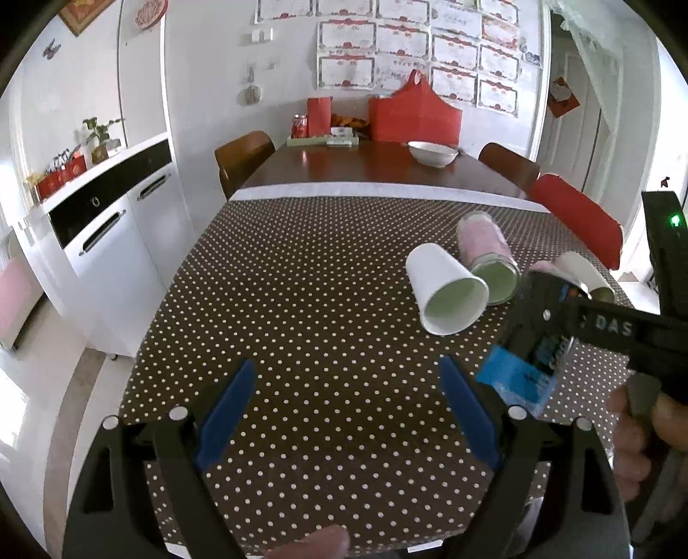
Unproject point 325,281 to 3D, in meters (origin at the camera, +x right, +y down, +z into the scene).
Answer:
(-0.025, -0.007, 0.321)

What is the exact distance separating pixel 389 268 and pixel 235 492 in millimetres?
305

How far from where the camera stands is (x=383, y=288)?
315 millimetres

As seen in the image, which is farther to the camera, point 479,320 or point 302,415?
point 479,320

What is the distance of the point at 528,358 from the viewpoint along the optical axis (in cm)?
14.2

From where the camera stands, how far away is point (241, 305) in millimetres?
287

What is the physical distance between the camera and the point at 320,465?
6.49 inches

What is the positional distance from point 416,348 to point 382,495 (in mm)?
144

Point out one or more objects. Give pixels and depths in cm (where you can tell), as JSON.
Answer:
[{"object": "white cup", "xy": [445, 292]}, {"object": "dotted cloth", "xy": [301, 300], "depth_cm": 29.8}, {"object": "white bowl", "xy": [432, 152]}, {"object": "wooden table", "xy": [366, 167], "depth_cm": 69.8}]

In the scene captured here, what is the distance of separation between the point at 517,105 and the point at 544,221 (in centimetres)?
110.8

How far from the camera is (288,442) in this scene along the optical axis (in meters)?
0.178

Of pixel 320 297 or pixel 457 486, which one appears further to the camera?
pixel 320 297

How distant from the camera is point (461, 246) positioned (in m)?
0.325

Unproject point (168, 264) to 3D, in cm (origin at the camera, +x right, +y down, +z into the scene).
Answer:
(-97.2, -12.9, 121.3)

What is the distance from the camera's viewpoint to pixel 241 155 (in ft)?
2.544

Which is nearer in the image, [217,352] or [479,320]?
[217,352]

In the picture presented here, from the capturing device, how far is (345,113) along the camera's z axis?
1098 millimetres

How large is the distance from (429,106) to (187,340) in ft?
3.918
